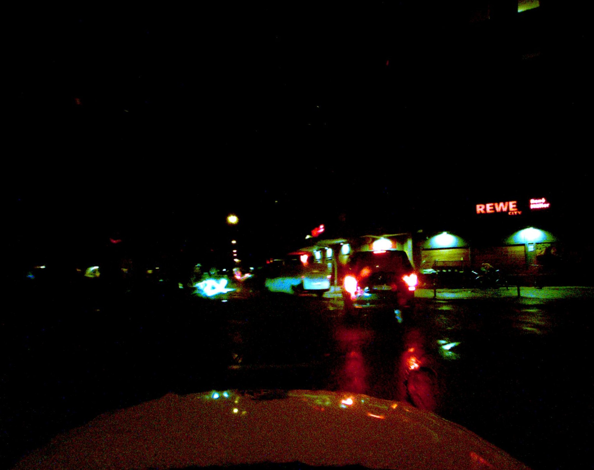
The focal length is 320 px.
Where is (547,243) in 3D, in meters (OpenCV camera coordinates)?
(13.71, 0.55, 19.83)

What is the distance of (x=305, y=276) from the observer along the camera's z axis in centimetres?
1697

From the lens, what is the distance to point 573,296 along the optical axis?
46.2 feet

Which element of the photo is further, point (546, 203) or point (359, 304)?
point (546, 203)

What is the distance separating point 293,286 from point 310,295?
104cm

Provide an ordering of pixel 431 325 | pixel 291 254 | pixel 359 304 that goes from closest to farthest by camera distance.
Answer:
pixel 431 325 < pixel 359 304 < pixel 291 254

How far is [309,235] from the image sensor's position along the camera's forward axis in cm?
3042

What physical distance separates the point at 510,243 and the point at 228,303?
16.6 m

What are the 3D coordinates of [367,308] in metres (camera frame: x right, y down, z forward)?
(1.89, 1.99, 9.04)

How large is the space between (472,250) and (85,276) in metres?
30.0

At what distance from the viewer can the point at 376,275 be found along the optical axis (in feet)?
30.1

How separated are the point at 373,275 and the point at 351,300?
0.89 metres

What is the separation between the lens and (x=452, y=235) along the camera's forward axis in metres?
20.9

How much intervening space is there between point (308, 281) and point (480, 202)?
461 inches

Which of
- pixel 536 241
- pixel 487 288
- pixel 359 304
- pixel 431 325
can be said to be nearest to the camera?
pixel 431 325

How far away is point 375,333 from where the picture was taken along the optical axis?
8.82 metres

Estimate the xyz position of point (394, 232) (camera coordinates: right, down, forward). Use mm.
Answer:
(6230, -96, 22019)

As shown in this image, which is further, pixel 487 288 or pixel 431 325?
pixel 487 288

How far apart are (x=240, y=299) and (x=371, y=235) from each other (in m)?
11.1

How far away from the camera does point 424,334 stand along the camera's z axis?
289 inches

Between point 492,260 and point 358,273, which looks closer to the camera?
point 358,273

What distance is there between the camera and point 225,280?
3687 cm

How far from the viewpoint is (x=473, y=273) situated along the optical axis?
67.1 feet
